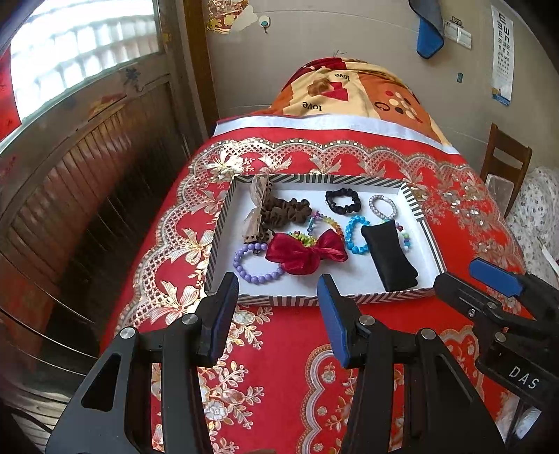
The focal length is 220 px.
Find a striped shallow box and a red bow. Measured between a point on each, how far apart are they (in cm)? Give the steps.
Striped shallow box: pixel (259, 300), depth: about 24.0 cm
Red bow: pixel (297, 259), depth: about 25.8 cm
Offset in the image plane: about 6.5 cm
Depth offset = 25.8 - 24.0 = 1.8 cm
Total distance = sqrt(offset in the image plane^2 + depth offset^2) = sqrt(6.5^2 + 1.8^2) = 6.7 cm
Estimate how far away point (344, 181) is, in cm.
37.8
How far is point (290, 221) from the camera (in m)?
0.346
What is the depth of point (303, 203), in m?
0.345
